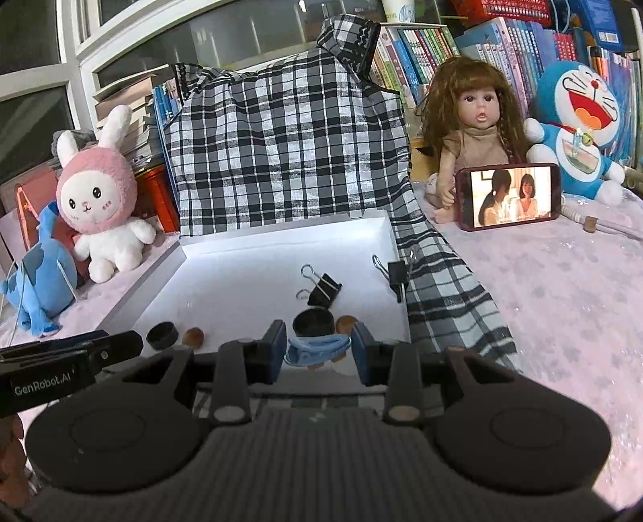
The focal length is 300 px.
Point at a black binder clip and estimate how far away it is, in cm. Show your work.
Location: (324, 292)
Opposite edges: (307, 303), (323, 274)
Span in the image = sqrt((323 - 307)^2 + (303 - 274)^2) = 33 px
Actual span: about 3.2 cm
Distance = focal length * actual span / span in the image = 300 * 3.2 / 33 = 29.1 cm
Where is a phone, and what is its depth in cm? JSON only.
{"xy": [494, 196], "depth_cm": 33.1}
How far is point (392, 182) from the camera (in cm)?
44.2
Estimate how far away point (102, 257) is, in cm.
45.1
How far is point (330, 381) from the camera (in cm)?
18.2
